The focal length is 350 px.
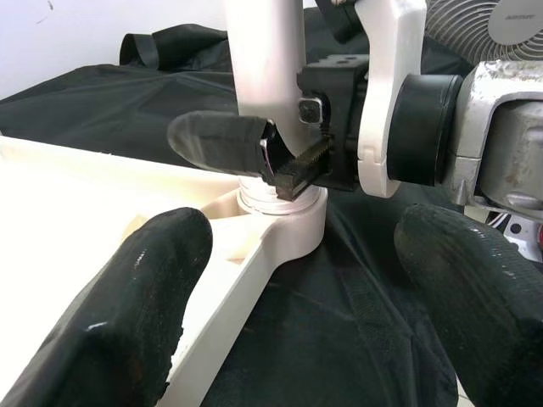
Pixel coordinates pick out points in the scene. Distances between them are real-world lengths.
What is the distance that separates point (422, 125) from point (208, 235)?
0.084 m

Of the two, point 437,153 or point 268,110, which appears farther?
point 268,110

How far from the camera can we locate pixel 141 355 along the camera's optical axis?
60mm

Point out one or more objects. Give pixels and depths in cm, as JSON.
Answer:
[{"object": "white fan", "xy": [487, 30], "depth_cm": 35.1}]

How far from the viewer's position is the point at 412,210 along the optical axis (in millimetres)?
95

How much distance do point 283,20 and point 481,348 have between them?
0.452 ft

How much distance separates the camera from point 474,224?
0.077 meters

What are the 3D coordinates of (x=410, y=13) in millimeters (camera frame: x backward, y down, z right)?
(-117, -67, 48)

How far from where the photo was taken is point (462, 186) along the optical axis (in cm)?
12.1

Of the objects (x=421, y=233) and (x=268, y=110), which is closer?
(x=421, y=233)

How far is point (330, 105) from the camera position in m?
0.139

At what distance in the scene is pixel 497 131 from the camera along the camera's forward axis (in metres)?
0.112

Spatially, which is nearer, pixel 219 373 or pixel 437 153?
pixel 437 153

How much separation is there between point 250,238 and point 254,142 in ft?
0.234

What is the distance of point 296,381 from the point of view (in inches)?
6.66

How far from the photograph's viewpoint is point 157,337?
6.5 cm

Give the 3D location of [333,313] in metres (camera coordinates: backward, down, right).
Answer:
(-0.192, 0.059, 0.034)

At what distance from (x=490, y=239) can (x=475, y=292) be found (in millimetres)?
13
